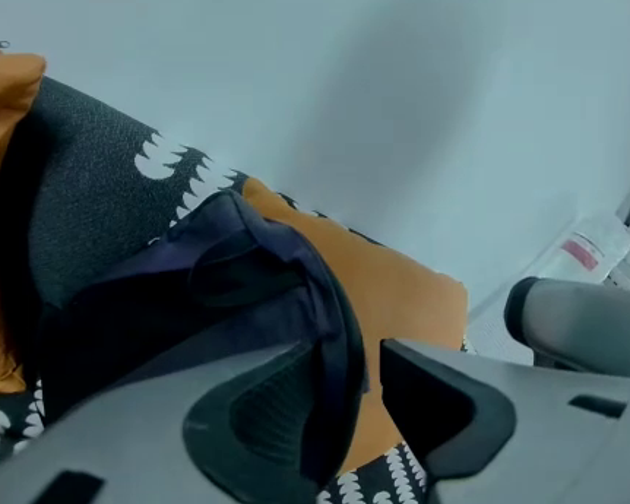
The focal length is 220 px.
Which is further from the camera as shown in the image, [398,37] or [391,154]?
[391,154]

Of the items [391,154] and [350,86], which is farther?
[391,154]

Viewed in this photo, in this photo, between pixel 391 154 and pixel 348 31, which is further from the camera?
pixel 391 154

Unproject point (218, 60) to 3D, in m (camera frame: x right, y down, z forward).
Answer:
(-0.117, -0.211, 0.192)

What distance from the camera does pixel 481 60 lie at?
21.2 centimetres

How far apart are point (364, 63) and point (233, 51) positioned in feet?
0.524

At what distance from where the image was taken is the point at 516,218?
0.494 m

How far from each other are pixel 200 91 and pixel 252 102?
0.206ft

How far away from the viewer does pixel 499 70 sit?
0.222 metres

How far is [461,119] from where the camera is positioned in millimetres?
280

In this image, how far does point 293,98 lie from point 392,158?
176mm

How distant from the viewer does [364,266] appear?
240 mm

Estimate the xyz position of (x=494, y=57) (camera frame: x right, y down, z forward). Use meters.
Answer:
(0.283, -0.319, 0.207)

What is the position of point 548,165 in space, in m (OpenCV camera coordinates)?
(0.640, -0.233, 0.380)

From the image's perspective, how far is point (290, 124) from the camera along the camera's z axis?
0.849 ft

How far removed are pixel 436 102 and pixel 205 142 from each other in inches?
13.20

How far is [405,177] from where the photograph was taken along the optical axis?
343 mm

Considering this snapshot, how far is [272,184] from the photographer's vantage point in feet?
1.011

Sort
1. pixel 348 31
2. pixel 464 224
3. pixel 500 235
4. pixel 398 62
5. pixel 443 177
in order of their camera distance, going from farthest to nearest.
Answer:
pixel 500 235 > pixel 464 224 > pixel 443 177 > pixel 398 62 > pixel 348 31

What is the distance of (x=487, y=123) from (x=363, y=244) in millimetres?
342

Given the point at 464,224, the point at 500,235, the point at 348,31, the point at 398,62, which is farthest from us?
the point at 500,235

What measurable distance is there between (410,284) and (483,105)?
1.106 feet

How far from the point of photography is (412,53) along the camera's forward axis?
21.0cm
